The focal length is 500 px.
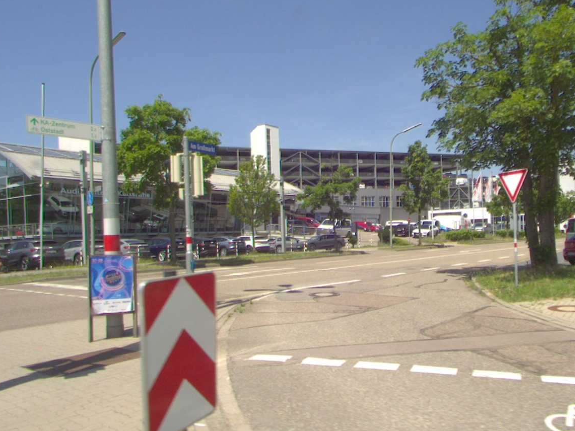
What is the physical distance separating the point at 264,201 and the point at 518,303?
25.5 m

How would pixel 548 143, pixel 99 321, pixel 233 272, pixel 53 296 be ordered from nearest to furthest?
pixel 99 321, pixel 548 143, pixel 53 296, pixel 233 272

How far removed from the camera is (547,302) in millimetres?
9890

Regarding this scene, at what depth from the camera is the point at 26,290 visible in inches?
641

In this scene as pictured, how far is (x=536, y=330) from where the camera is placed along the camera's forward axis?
747cm

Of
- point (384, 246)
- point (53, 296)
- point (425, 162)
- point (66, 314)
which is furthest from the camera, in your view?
point (425, 162)

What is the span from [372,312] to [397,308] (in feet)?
2.35

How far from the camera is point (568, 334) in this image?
7113 millimetres

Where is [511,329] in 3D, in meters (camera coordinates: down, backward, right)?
(1.76, -7.61, 3.61)

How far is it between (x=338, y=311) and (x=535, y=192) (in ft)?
25.1

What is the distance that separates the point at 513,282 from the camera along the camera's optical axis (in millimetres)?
12162

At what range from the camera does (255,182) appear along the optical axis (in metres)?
36.6

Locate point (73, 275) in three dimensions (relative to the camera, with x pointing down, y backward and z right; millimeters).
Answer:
(2347, -21022, -8503)

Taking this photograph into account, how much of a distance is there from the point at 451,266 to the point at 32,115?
17.9 m

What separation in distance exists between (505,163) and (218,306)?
9.28m

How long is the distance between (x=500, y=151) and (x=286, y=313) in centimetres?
784

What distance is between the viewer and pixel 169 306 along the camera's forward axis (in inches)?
456

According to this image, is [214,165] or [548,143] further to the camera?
[214,165]

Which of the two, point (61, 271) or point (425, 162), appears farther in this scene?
point (425, 162)

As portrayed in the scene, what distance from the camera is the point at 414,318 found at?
896cm

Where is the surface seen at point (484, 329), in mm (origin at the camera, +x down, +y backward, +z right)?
(1754, -7644, 3164)

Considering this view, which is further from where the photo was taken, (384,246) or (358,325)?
(384,246)

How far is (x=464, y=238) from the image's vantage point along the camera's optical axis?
57205 millimetres
